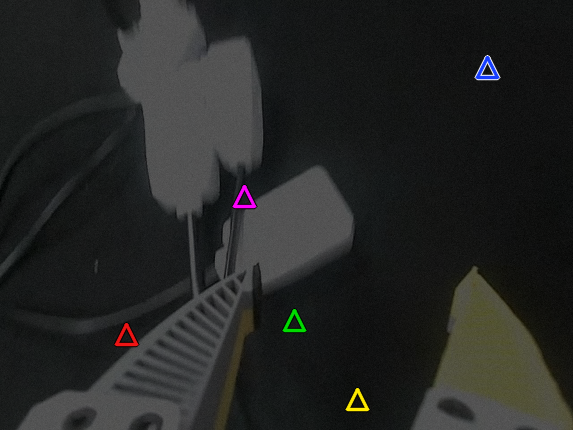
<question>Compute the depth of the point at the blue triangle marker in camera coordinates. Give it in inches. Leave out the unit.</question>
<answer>7.9</answer>
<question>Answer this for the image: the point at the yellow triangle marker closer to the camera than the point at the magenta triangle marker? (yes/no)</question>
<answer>yes</answer>
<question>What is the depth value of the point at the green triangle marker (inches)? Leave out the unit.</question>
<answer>6.7</answer>
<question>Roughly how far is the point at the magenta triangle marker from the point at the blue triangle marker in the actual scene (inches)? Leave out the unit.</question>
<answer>5.3</answer>
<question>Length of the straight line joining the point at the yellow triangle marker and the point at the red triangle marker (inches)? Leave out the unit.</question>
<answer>4.0</answer>
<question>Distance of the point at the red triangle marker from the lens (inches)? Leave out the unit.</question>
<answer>7.0</answer>
